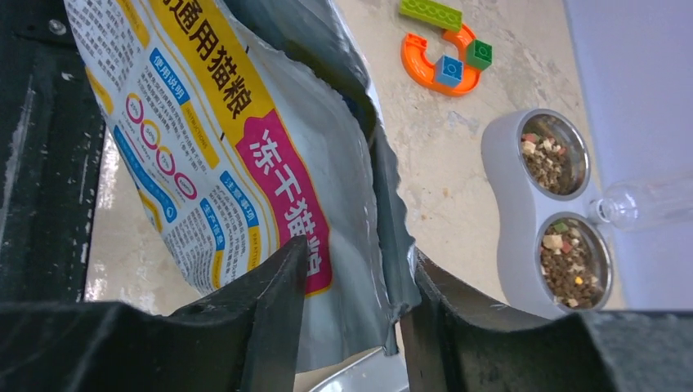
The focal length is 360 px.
Estimate the distance between the camera and point (x=623, y=59). A rough figure will do.
Answer: 581mm
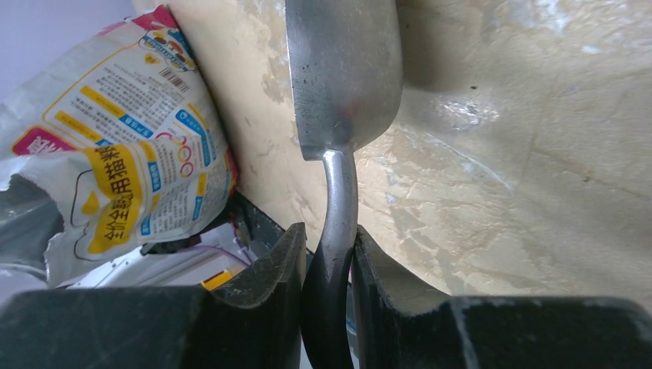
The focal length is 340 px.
Estimate the distance between the camera and point (x=128, y=132). A rough figure will do.
Answer: 367mm
